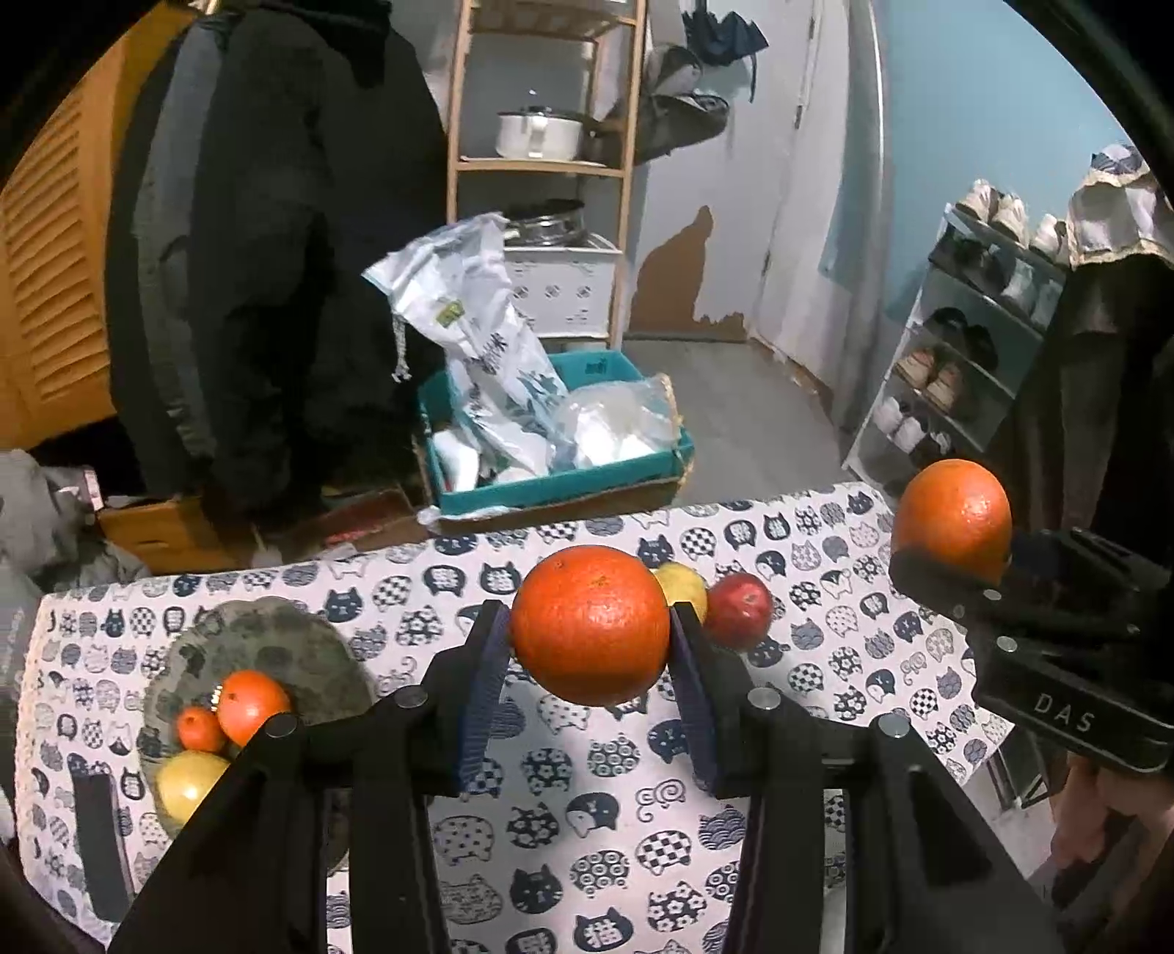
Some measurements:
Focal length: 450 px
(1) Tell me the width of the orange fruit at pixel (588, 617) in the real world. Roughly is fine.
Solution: around 4 centimeters
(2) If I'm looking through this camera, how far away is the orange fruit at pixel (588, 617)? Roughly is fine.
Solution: around 10 centimeters
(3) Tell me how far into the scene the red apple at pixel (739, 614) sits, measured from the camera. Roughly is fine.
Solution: around 36 centimeters
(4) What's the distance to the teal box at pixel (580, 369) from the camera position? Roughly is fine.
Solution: around 77 centimeters
